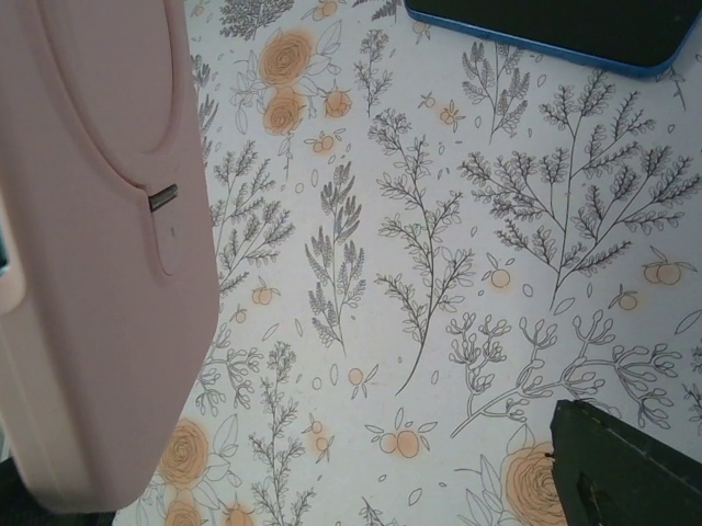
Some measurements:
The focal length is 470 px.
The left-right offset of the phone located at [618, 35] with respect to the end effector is 5.1 in to the right.
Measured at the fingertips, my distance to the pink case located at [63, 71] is 3.1 in.
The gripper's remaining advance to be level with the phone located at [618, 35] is 7.2 in.
